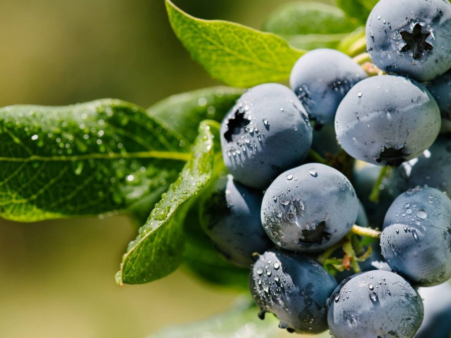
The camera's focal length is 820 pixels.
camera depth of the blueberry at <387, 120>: 125 millimeters
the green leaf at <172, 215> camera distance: 125 millimeters
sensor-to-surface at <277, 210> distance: 125 millimeters
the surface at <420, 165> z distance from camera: 141 millimeters
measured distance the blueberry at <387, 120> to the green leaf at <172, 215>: 36 millimeters
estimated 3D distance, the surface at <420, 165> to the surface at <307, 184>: 26 millimeters
